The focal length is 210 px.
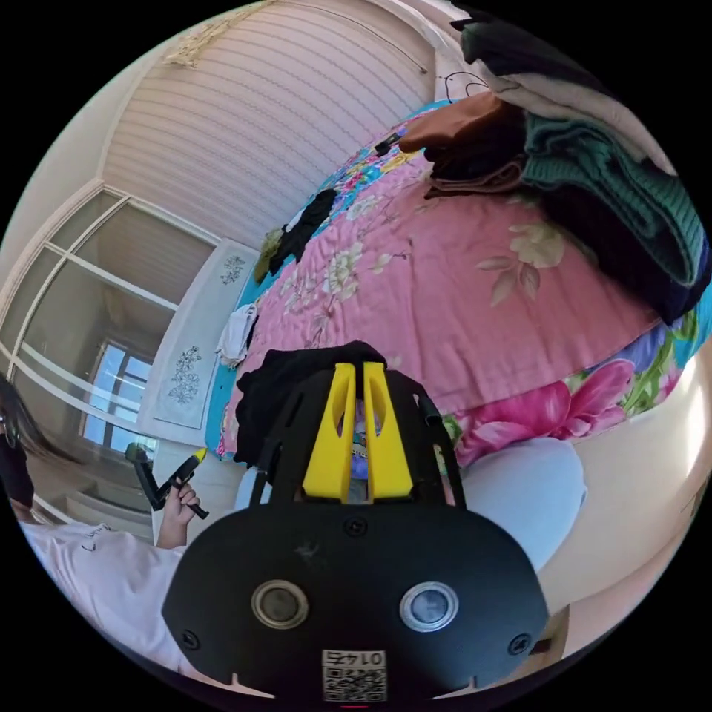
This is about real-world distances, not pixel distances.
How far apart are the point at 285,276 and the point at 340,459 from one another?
2.931 ft

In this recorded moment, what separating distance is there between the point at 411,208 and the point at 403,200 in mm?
65

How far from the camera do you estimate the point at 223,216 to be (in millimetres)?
1409

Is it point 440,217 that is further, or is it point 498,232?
point 440,217

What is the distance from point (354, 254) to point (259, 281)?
1063 millimetres

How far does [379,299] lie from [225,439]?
86.0 centimetres

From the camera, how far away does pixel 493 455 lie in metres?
0.189

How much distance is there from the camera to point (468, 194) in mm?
273

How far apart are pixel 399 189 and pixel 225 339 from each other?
0.938 m

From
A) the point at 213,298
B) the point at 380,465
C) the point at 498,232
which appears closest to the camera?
the point at 380,465

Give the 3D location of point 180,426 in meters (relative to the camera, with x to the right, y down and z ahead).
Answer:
(-1.098, 0.396, 0.996)

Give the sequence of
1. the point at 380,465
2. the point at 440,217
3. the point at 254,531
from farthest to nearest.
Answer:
the point at 440,217
the point at 380,465
the point at 254,531

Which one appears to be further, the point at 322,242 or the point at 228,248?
the point at 228,248

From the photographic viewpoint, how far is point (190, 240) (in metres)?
1.403

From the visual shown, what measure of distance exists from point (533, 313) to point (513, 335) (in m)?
0.036

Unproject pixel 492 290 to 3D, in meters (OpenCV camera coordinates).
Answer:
(0.163, -0.088, 0.210)

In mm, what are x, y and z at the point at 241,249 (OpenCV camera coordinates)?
(-1107, -1097, 1661)

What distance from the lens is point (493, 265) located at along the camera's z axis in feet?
0.710

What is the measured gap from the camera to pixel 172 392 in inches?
39.91

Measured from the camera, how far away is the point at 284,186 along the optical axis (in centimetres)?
129.0

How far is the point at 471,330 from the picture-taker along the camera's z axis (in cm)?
21.7

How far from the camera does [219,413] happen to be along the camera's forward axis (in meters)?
0.975

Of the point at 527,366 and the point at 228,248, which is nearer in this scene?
the point at 527,366
